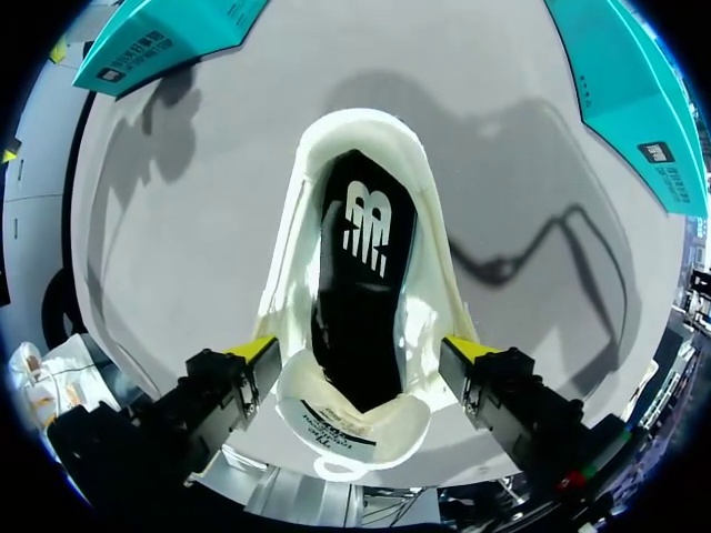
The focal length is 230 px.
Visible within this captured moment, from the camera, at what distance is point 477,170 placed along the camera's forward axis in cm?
17.5

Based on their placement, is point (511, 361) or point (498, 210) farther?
point (498, 210)

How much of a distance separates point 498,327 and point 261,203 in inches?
9.93

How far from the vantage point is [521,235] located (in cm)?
18.0

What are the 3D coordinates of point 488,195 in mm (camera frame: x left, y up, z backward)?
(-110, 52, -177)

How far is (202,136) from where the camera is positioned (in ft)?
0.618

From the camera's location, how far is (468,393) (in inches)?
2.87

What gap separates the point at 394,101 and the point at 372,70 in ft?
0.134

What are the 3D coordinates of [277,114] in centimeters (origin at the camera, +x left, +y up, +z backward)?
(7.7, 13.1, -18.0)

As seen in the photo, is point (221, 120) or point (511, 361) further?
point (221, 120)

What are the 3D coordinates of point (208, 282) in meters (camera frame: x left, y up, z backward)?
(0.163, -0.028, -0.215)

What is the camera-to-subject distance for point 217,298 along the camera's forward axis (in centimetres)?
21.6

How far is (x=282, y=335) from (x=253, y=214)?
5.08 inches

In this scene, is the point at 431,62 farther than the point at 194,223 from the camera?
No

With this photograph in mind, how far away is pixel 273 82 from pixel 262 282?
19.9 centimetres

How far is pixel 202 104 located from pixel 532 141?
1.154 ft

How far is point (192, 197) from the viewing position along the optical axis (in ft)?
0.658

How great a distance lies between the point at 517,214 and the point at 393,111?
0.465 feet

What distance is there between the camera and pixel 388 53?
0.528 ft

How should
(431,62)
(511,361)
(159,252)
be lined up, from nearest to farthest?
(511,361)
(431,62)
(159,252)

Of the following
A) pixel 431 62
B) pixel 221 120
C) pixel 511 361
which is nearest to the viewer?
pixel 511 361

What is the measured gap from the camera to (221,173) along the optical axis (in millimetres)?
194

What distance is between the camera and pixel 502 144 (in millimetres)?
167
